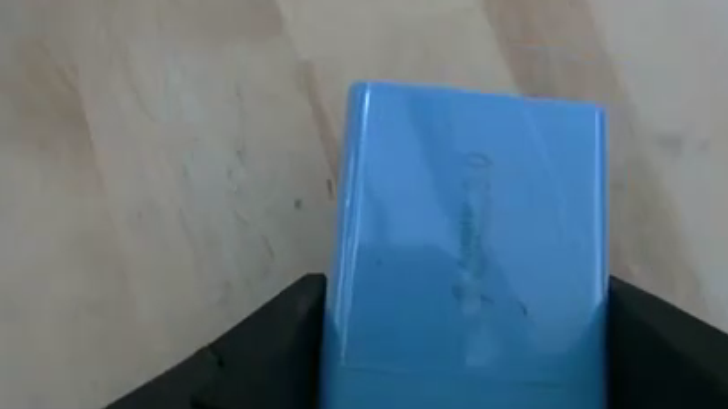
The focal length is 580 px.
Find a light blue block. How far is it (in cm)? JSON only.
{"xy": [472, 268], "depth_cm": 9.3}
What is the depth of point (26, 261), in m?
0.12
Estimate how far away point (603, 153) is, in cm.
9.9
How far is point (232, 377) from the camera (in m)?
0.07
